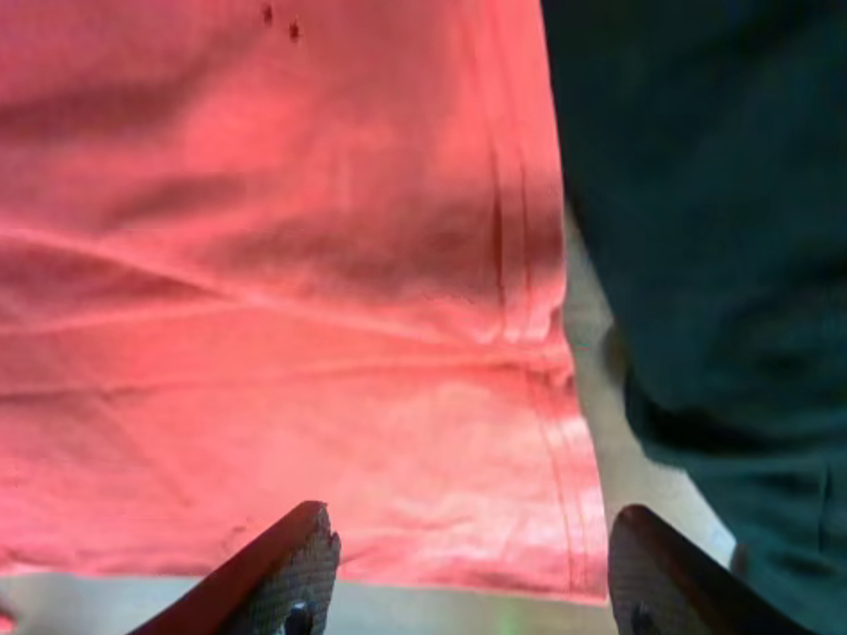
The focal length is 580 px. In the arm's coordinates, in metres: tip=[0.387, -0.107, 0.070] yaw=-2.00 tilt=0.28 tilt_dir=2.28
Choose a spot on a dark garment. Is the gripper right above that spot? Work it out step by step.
Dark garment: at (803, 136)
Where the gripper would land: (505, 273)
Gap right in the image ≈ 0.057 m
Gap up in the image ≈ 0.043 m
Image right, in the arm's axes = (cos(yaw), sin(yaw)) = (cos(-2.00), sin(-2.00)) = (-0.416, -0.909)
Image up, in the arm's axes = (-sin(yaw), cos(yaw)) = (0.909, -0.416)
Move = gap right · image right + gap up · image up = 0.057 · (-0.416, -0.909) + 0.043 · (0.909, -0.416) = (0.015, -0.070) m
Target = tip + move = (0.387, -0.107) + (0.015, -0.070) = (0.402, -0.177) m
Distance to move = √(0.015² + (-0.070)²) = 0.072 m
Lined up (within 0.02 m)? 0.072 ≥ 0.02, so no
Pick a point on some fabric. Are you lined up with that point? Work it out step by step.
Fabric: at (234, 186)
Where the gripper would land: (505, 273)
Gap right in the image ≈ -0.070 m
Gap up in the image ≈ 0.021 m
Image right, in the arm's axes = (cos(yaw), sin(yaw)) = (cos(-2.00), sin(-2.00)) = (-0.416, -0.909)
Image up, in the arm's axes = (-sin(yaw), cos(yaw)) = (0.909, -0.416)
Move = gap right · image right + gap up · image up = -0.070 · (-0.416, -0.909) + 0.021 · (0.909, -0.416) = (0.048, 0.055) m
Target = tip + move = (0.387, -0.107) + (0.048, 0.055) = (0.435, -0.052) m
Distance to move = √(0.048² + 0.055²) = 0.073 m
Lined up (within 0.02 m)? 0.073 ≥ 0.02, so no
